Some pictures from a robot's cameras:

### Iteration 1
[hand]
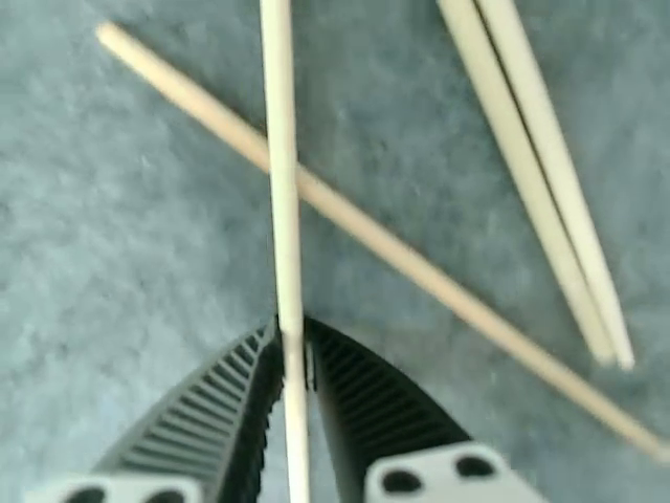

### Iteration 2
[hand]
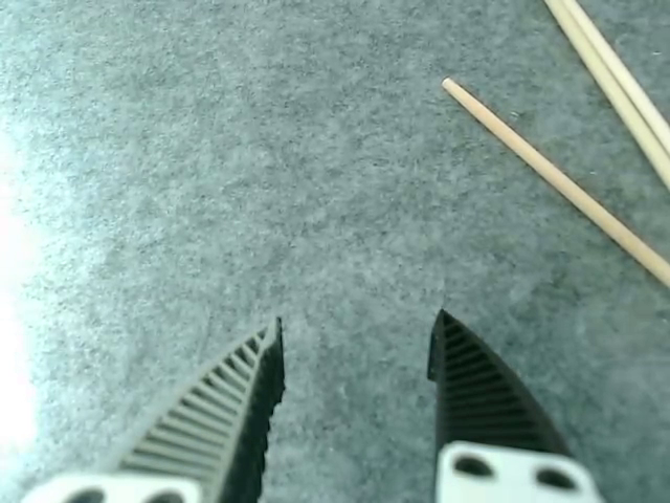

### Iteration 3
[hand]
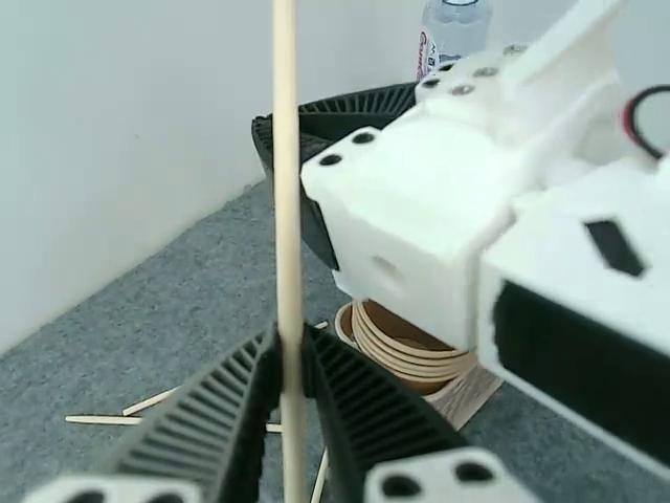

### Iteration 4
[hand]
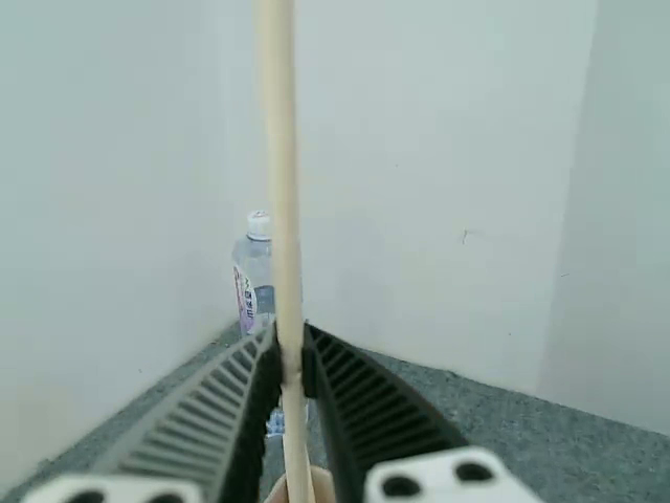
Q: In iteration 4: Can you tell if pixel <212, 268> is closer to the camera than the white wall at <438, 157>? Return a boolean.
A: False
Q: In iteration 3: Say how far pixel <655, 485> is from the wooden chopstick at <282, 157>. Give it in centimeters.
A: Around 37.6 cm, point to point.
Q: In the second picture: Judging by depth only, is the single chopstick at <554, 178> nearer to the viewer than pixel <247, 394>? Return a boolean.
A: False
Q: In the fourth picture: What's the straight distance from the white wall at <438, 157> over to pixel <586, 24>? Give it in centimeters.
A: It's about 17.6 cm.
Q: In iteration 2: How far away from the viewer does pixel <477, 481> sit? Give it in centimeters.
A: Depth: 7.0 cm.
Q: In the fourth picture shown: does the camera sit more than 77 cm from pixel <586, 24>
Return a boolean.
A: False
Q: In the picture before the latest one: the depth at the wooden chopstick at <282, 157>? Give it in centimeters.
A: 12.2 cm from the camera.
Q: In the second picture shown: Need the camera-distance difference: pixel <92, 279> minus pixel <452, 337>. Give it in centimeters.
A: It's 6.0 cm deeper.
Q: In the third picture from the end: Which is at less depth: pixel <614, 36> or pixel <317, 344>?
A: Going with pixel <317, 344>.
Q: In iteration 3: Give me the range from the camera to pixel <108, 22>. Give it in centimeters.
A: The camera is 42.2 cm from pixel <108, 22>.
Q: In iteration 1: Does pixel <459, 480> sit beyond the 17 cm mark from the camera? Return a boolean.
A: False
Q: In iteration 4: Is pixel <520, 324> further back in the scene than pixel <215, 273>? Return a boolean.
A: False
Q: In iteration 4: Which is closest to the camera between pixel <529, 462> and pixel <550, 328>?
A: pixel <529, 462>
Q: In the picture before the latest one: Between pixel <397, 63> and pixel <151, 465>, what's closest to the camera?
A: Pixel <151, 465> is closer to the camera.
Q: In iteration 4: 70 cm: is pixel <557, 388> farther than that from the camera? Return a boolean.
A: False
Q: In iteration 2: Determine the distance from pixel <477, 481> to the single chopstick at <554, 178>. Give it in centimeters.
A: Just about 12.3 cm.
